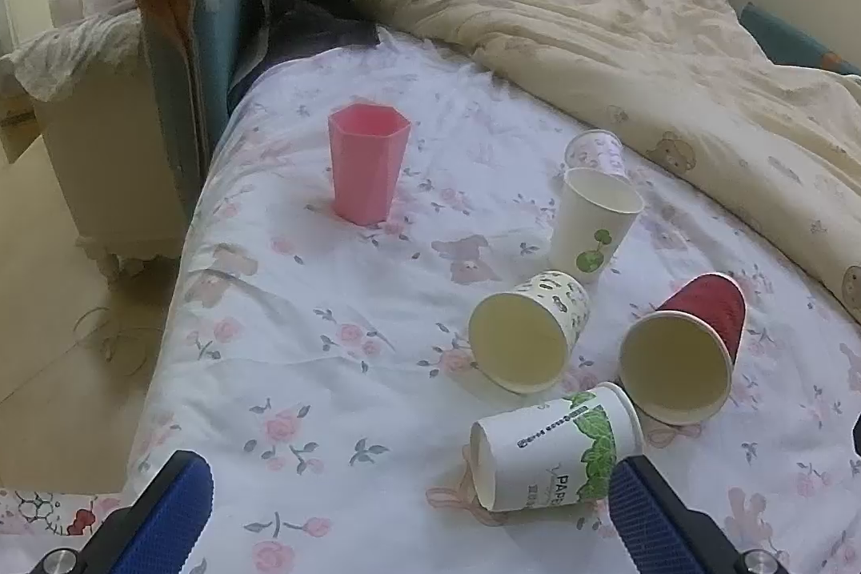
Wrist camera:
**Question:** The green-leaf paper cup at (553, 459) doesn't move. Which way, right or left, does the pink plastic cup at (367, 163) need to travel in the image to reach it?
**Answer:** Right

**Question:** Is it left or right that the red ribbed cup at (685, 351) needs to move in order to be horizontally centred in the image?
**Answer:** Left

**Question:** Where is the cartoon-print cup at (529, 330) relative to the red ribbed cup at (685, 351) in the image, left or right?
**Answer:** Left

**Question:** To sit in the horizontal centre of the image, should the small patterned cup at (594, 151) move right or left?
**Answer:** Left

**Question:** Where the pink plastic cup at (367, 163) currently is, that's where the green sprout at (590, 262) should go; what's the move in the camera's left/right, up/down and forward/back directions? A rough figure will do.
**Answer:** 182 millimetres to the left / 78 millimetres up / 3 millimetres back

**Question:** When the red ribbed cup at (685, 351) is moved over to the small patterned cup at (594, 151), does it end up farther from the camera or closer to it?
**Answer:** Farther

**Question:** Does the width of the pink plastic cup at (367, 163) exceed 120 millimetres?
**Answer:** No

